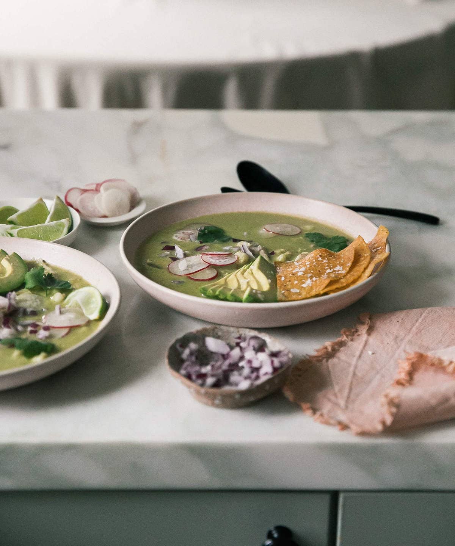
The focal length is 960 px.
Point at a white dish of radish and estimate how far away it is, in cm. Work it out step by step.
Pixel: (106, 202)
Endpoints: (65, 200), (145, 204)
Size in the image = √((145 - 65)² + (204 - 200)²) = 80 px
True size ≈ 7.5 cm
Depth = focal length · true size / size in the image = 960 · 7.5 / 80 = 90.0 cm
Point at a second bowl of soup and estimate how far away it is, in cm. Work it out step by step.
Pixel: (255, 258)
Endpoints: (120, 252), (386, 260)
Size in the image = √((386 - 120)² + (260 - 252)²) = 266 px
True size ≈ 21.2 cm
Depth = focal length · true size / size in the image = 960 · 21.2 / 266 = 76.5 cm
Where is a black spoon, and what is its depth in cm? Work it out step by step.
Pixel: (275, 185)
Endpoints: (237, 174), (437, 223)
Size in the image = √((437 - 237)² + (223 - 174)²) = 206 px
True size ≈ 20.8 cm
Depth = focal length · true size / size in the image = 960 · 20.8 / 206 = 96.9 cm
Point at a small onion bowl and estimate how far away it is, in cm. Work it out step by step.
Pixel: (227, 392)
Endpoints: (166, 357), (285, 380)
Size in the image = √((285 - 166)² + (380 - 357)²) = 121 px
True size ≈ 8.0 cm
Depth = focal length · true size / size in the image = 960 · 8.0 / 121 = 63.5 cm
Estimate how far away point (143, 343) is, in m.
0.712
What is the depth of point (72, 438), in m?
0.628
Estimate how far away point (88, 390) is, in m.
0.663
